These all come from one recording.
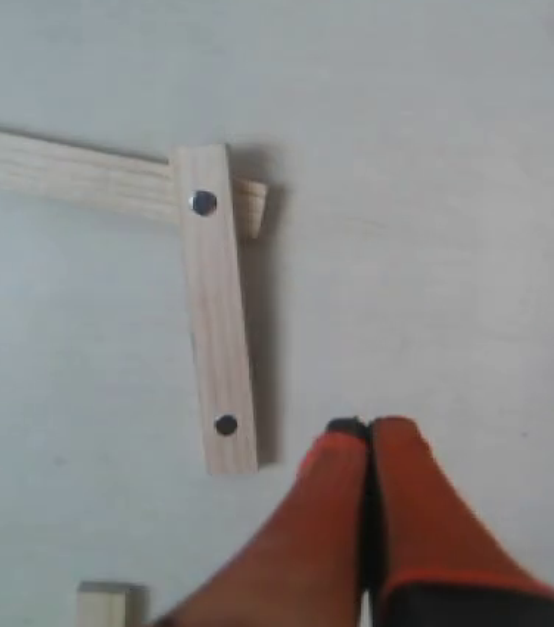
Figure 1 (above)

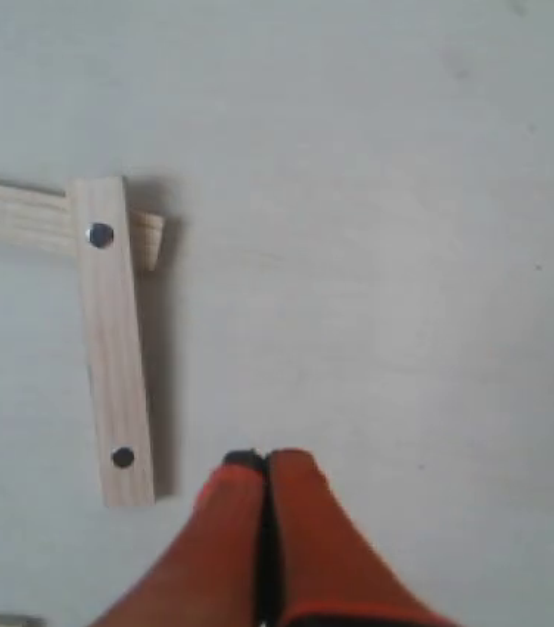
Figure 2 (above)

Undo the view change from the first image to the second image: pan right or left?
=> Left.
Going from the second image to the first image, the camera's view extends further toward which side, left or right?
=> Left.
